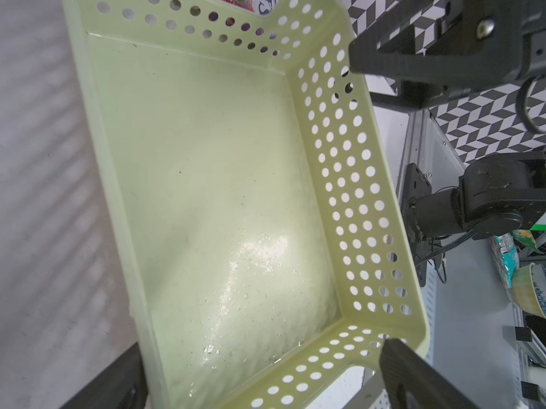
**Approach-axis distance from fingertips to the basket near <272, 286>, please. [centimeters] Round it. Don't use digits.**
ten centimetres

**Left or right: where is the basket near <272, 286> relative to the jaws?**
right

